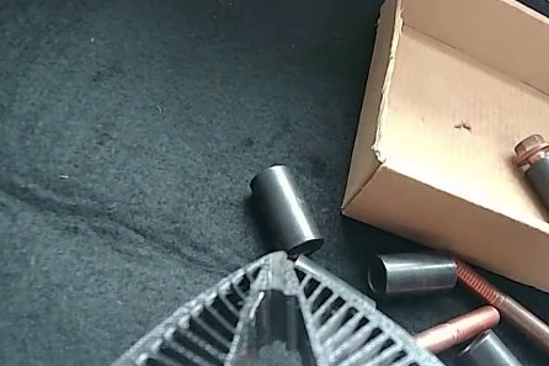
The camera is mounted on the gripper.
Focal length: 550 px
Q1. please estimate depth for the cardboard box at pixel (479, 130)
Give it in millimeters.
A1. ~294 mm.

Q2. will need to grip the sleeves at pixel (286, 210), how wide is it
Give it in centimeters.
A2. ~1.8 cm.

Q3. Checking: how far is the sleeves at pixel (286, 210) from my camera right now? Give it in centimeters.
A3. ~19.8 cm.

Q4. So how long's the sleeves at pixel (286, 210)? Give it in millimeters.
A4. ~34 mm.

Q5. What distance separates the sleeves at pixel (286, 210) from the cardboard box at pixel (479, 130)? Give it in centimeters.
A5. ~13.9 cm.

